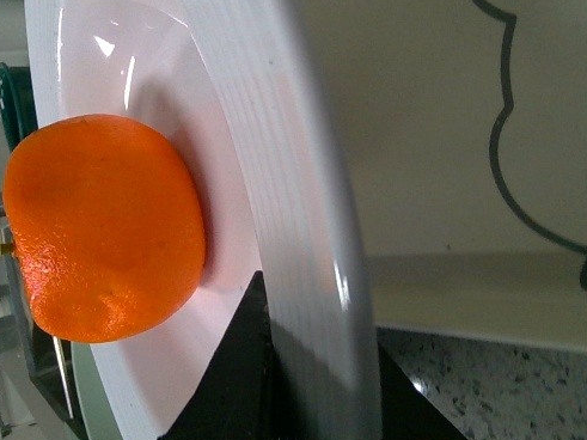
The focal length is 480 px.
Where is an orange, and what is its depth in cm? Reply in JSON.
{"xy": [99, 196], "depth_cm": 13.3}
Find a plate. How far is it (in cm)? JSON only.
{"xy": [160, 25], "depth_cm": 14.9}
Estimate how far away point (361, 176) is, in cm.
15.2
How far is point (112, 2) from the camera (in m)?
0.15
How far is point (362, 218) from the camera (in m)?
0.15
